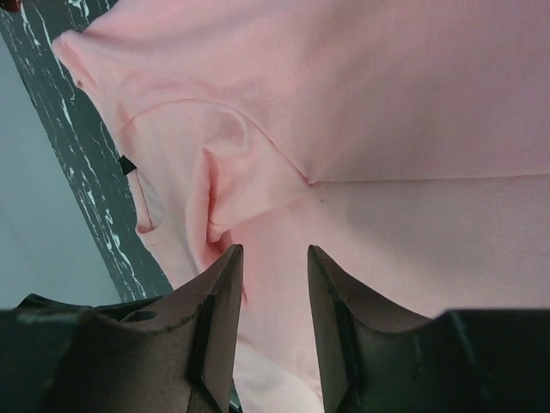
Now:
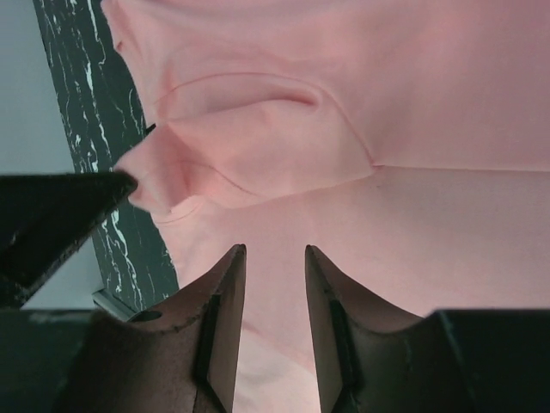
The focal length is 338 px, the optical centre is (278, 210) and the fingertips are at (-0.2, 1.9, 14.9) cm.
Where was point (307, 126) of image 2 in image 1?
[241, 148]
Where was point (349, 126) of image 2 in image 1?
[273, 146]
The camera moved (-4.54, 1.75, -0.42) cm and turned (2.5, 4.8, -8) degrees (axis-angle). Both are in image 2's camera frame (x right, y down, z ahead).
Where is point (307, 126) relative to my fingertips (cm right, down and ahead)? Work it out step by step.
In image 1: (241, 148)
Lens distortion: small
Without the rotation = (241, 148) rotated by (-2.5, -4.8, 8) degrees = (221, 156)
Shift in x = 221 - 307 = -86 px
Pixels from centre = 221 - 278 = -57 px
Depth = (focal length * move right - pixels from centre * move ahead) / shift = (338 * (-4.54) - (-57) * (-0.42)) / (-86) = (-1534.52 - 23.94) / (-86) = -1558.46 / (-86) = 18.1 cm
Right of the camera = (x - centre x) * depth / focal length = (307 - 278) * 18.1 / 338 = 1.6 cm
Down from the camera = (y - centre y) * depth / focal length = (126 - 210) * 18.1 / 338 = -4.5 cm
Offset = (right, down, depth) - fingertips = (1.6, -4.5, 18.1) - (-0.2, 1.9, 14.9) = (1.8, -6.4, 3.2) cm
Would closing now pinch that exact spot? no
